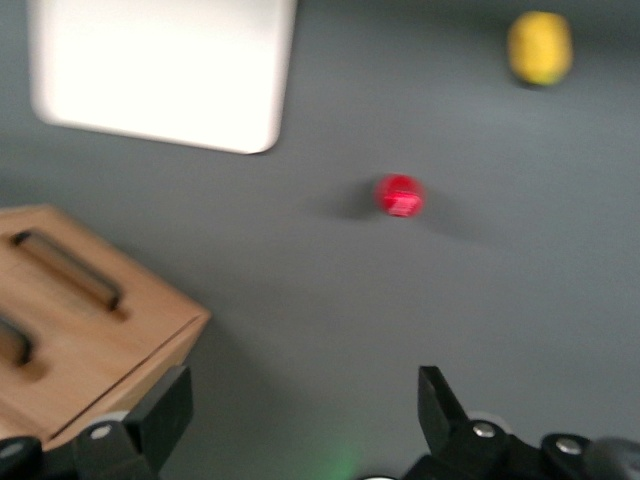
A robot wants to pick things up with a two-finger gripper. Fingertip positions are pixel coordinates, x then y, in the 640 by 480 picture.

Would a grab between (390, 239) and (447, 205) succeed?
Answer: No

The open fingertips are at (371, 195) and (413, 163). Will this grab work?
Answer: No

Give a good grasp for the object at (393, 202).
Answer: [[378, 212], [420, 181]]

